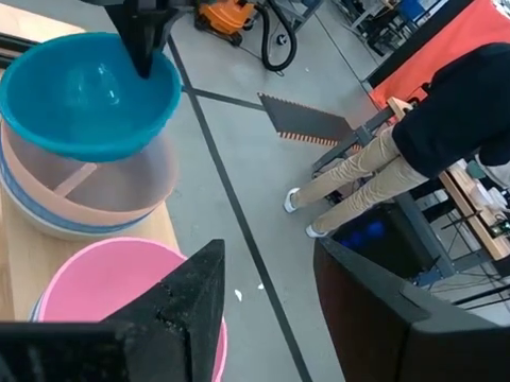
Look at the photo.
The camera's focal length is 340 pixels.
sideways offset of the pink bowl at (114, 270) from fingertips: left by 4.8 inches
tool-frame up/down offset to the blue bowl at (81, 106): up by 0.5 inches
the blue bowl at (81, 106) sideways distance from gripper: left by 7.1 inches
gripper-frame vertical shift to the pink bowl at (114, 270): down by 4.6 inches
